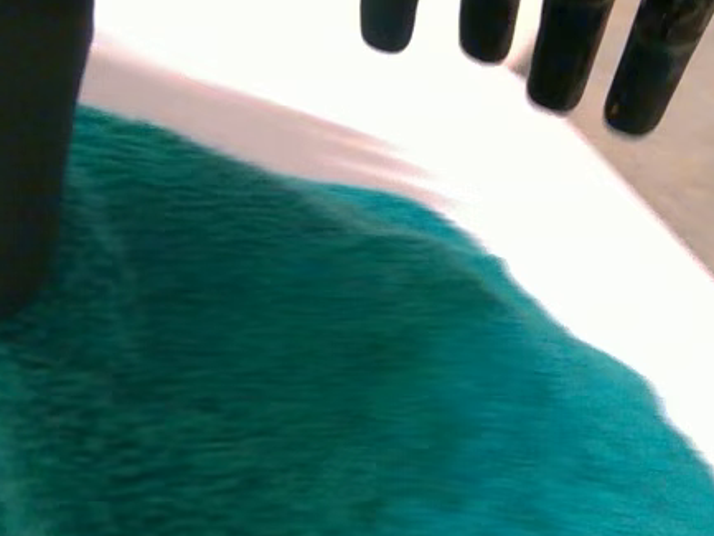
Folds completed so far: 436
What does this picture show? A close, slightly blurry view of a teal, fuzzy cloth lying on a bright white surface, with black gripper fingers at the top and a dark part at the left edge.
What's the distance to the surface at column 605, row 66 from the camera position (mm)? 766
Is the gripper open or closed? It looks open
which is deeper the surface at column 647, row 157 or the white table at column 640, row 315 surface at column 647, row 157
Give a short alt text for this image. Fuzzy fabric beneath a robot gripper
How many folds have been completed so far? 436 folds
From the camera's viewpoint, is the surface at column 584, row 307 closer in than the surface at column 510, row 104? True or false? True
